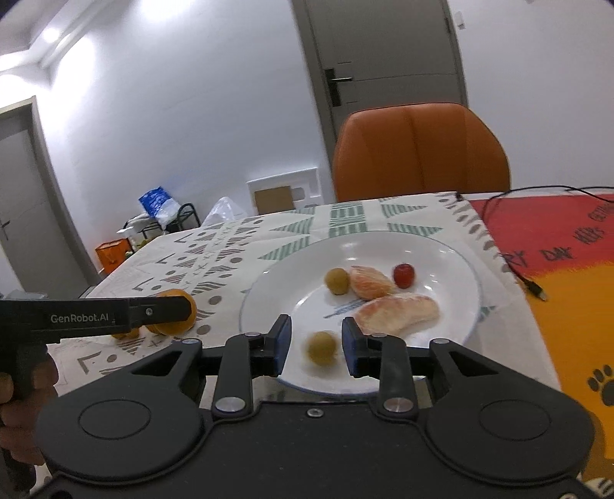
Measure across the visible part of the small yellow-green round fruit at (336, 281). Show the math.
Actual span: about 2.7 cm
Edge pixels: (336, 268), (336, 294)
Span in the image = 294 - 268 = 26 px
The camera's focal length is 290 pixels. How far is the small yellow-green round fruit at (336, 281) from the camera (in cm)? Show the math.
Depth = focal length * actual span / span in the image = 290 * 2.7 / 26 = 30.1 cm
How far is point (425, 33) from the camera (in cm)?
117.0
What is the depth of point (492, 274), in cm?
24.5
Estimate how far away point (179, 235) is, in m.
0.582
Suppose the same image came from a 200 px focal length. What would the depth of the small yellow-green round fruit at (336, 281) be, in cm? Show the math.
Depth = focal length * actual span / span in the image = 200 * 2.7 / 26 = 20.8 cm
